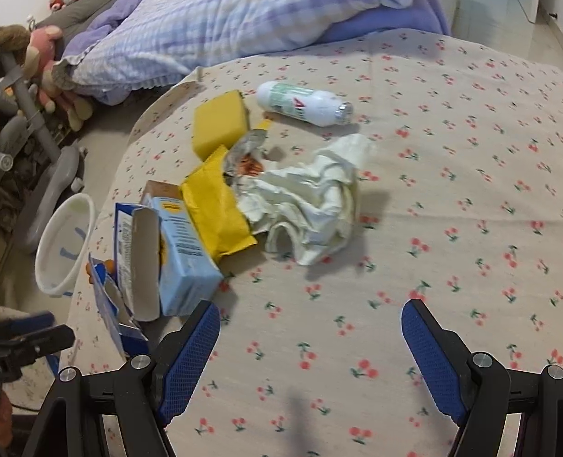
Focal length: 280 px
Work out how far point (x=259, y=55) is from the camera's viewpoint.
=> Estimated at 41.6 cm.
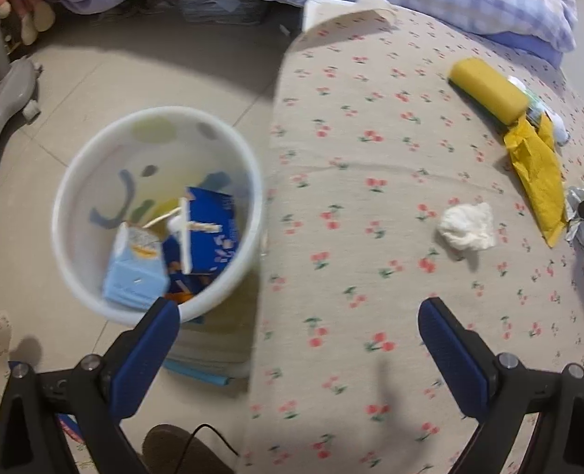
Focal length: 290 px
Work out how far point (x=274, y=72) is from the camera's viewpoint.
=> Estimated at 66.3 cm.
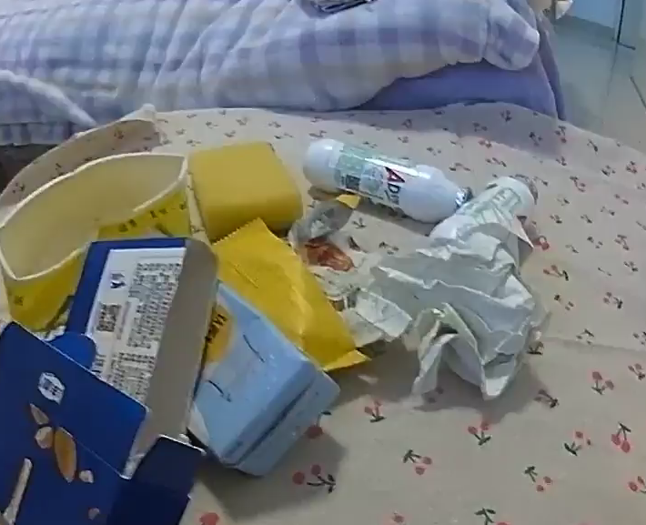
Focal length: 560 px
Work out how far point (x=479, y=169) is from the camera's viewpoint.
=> Estimated at 45.2 cm.
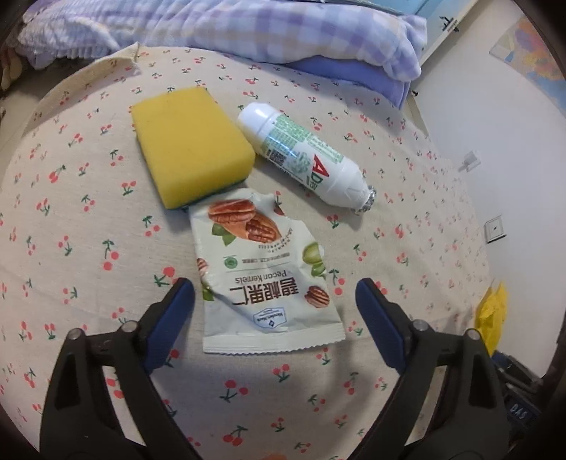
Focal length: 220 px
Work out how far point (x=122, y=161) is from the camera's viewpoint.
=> Estimated at 12.6 cm.
